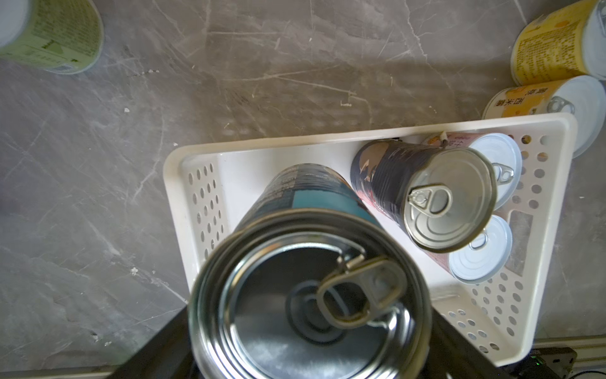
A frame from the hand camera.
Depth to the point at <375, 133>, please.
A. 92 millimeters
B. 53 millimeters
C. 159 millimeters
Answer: C. 159 millimeters
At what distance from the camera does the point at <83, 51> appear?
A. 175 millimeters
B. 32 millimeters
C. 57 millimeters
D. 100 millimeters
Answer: A. 175 millimeters
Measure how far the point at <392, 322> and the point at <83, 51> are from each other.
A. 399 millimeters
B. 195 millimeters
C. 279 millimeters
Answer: C. 279 millimeters
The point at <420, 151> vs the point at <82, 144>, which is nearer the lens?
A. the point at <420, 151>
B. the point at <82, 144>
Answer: A. the point at <420, 151>
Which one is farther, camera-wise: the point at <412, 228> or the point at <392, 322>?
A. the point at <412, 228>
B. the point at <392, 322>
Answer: A. the point at <412, 228>
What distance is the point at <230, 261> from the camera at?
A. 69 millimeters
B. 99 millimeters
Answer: A. 69 millimeters
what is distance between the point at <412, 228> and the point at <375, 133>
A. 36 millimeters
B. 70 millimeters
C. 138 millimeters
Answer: B. 70 millimeters
